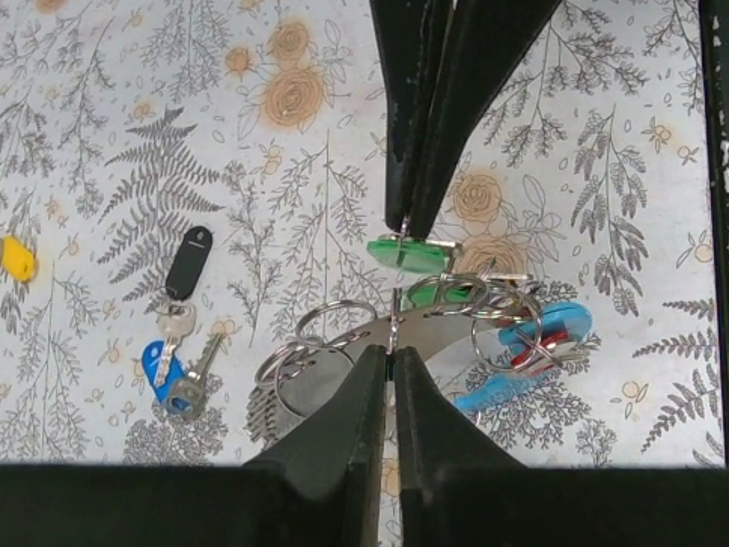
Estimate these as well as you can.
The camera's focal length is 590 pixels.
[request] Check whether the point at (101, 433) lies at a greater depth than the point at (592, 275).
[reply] Yes
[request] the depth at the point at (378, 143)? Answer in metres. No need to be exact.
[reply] 0.34
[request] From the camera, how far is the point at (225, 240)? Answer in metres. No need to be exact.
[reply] 0.37
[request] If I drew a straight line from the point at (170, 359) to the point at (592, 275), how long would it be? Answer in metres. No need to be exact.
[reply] 0.25
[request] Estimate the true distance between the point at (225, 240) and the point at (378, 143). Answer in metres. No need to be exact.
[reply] 0.11
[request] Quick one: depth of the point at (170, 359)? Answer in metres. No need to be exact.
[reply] 0.36
